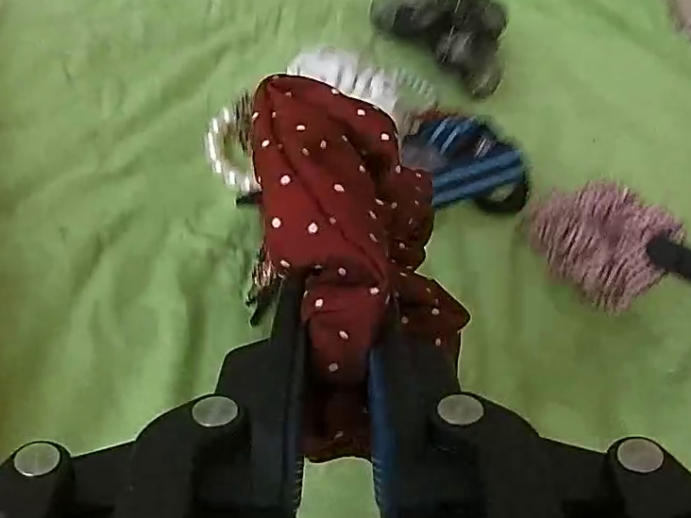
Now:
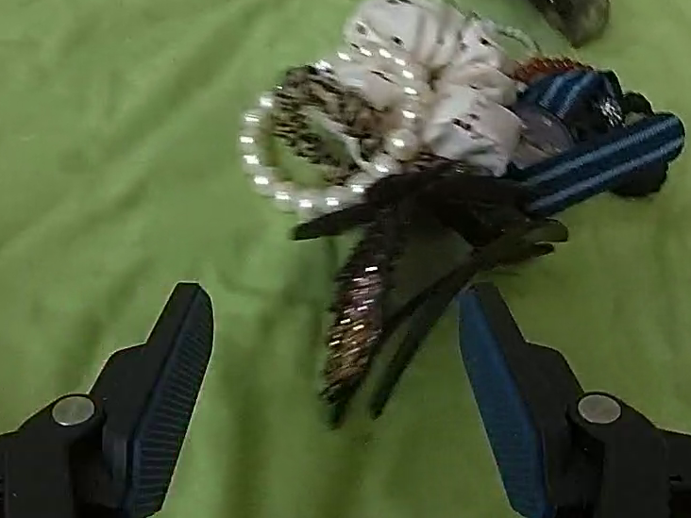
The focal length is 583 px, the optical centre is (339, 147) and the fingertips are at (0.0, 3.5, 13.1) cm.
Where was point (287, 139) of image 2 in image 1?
[238, 141]
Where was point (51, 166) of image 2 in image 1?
[75, 140]
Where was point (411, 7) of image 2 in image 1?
[336, 58]
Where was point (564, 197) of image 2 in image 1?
[431, 204]
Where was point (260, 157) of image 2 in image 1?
[218, 152]
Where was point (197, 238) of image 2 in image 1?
[173, 198]
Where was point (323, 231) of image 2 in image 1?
[257, 203]
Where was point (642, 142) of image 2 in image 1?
[491, 168]
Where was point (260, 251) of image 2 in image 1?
[213, 211]
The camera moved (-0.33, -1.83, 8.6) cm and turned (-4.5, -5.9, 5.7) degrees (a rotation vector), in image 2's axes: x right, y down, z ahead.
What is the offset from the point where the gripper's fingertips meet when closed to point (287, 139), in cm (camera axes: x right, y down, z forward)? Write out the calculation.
Same point in image 1: (238, 141)
Lens distortion: small
With the camera's turn undone = (238, 141) rotated by (4.5, 5.9, -5.7) degrees = (296, 102)
Parallax in y = 102 - 139 = -37 px
Pixels from centre = 102 - 147 = -45 px
Depth = (focal length * move down - pixels from centre * move ahead) / parallax = (583 * (-1.83) - (-45) * 8.6) / (-37) = (-1066.89 - (-387)) / (-37) = -679.89 / (-37) = 18.4 cm
Right of the camera = (x - centre x) * depth / focal length = (287 - 339) * 18.4 / 583 = -1.6 cm
Down from the camera = (y - centre y) * depth / focal length = (139 - 147) * 18.4 / 583 = -0.3 cm
From the fingertips = (right, down, depth) - fingertips = (-1.6, -0.3, 18.4) - (0.0, 3.5, 13.1) = (-1.6, -3.8, 5.3) cm
Between the fingers? no
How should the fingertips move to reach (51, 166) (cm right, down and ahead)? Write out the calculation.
Same point in image 1: (75, 140)
Lens distortion: noticeable, but triangulation still works here
With the camera's turn undone = (75, 140) rotated by (4.5, 5.9, -5.7) degrees = (142, 118)
Parallax in x = 142 - 51 = 91 px
Pixels from centre = 142 - 339 = -197 px
Depth = (focal length * move right - pixels from centre * move ahead) / parallax = (583 * (-0.33) - (-197) * 8.6) / 91 = (-192.39 - (-1694.2)) / 91 = 1501.81 / 91 = 16.5 cm
Right of the camera: about -8.9 cm
Down from the camera: about 0.6 cm
From the fingertips = (right, down, depth) - fingertips = (-8.9, 0.6, 16.5) - (0.0, 3.5, 13.1) = (-8.9, -2.9, 3.4) cm
Between the fingers? no
